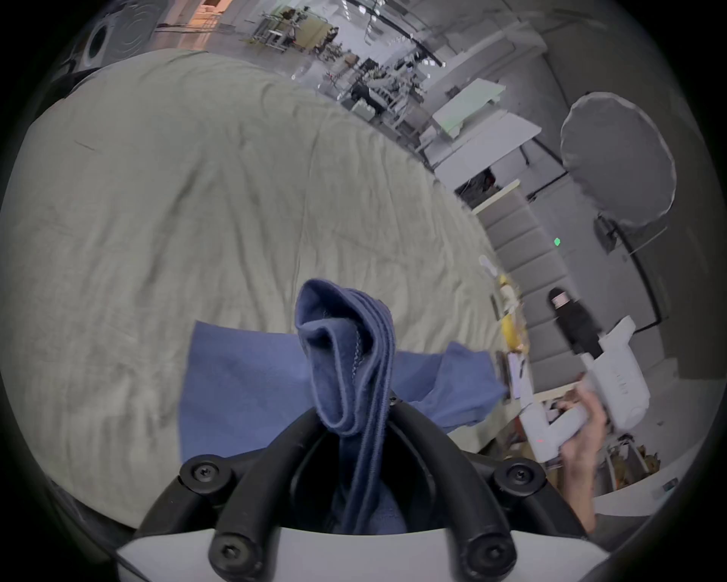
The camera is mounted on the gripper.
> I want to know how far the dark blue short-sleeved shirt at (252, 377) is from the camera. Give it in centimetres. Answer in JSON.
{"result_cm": 15.7}
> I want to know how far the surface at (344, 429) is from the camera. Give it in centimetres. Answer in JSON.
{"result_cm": 7.3}
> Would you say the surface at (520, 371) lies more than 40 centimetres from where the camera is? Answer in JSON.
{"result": true}
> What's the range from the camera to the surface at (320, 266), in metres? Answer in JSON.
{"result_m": 0.257}
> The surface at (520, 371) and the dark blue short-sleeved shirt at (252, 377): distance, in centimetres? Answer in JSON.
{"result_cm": 84.7}
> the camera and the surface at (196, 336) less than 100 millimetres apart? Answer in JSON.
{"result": false}
